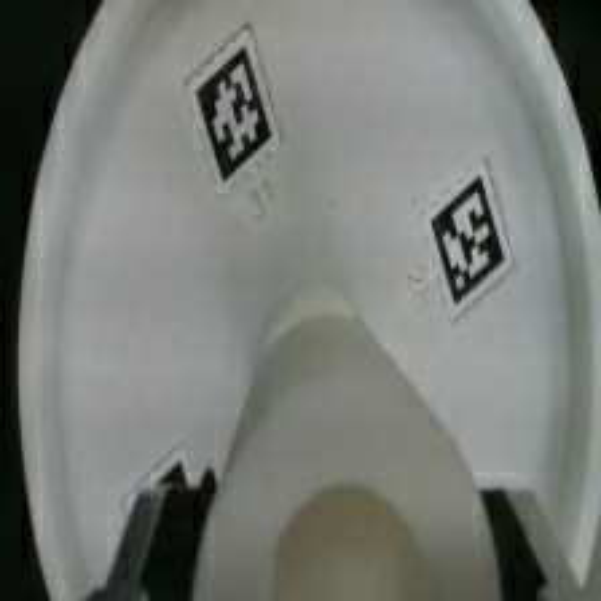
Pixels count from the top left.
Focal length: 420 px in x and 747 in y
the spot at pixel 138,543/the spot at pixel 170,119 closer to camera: spot at pixel 138,543
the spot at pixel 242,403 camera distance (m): 0.152
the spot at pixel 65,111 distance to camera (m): 0.133
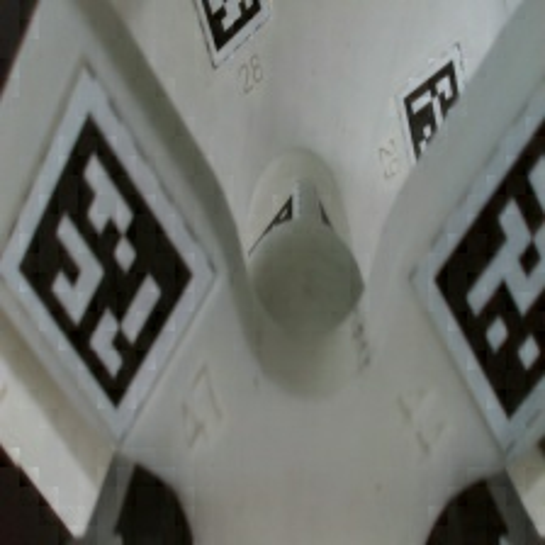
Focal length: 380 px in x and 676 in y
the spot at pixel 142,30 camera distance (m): 0.138
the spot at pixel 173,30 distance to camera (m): 0.138
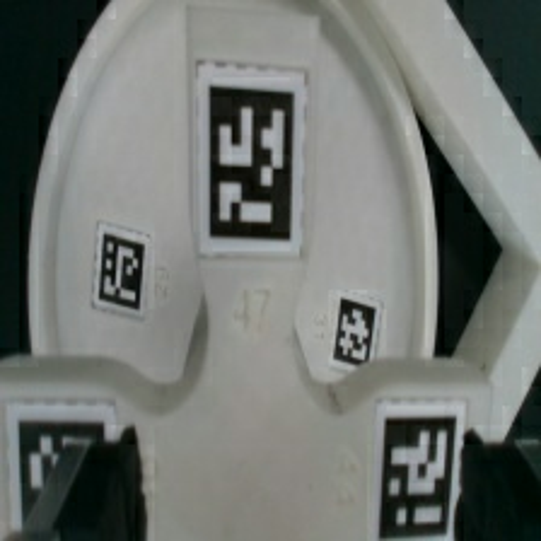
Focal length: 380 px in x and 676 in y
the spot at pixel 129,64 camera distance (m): 0.182
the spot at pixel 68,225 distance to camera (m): 0.186
